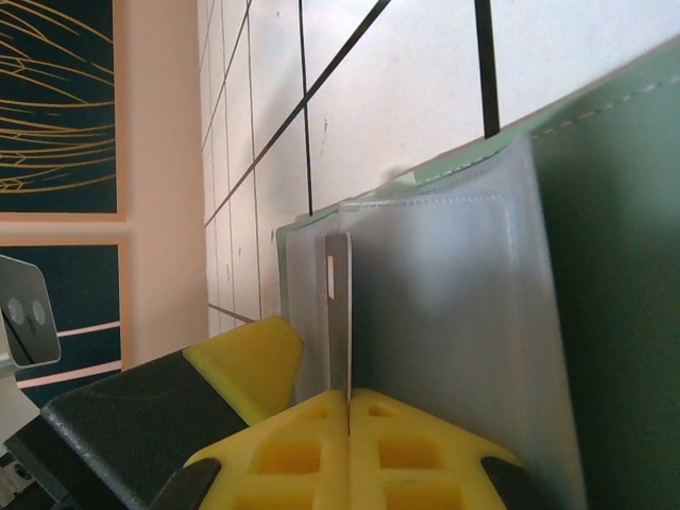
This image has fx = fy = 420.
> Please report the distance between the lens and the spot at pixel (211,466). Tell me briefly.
Roughly 6.1 centimeters.
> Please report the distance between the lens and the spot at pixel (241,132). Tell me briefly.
Roughly 29.3 centimeters.
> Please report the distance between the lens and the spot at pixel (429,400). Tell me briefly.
Roughly 9.0 centimeters.
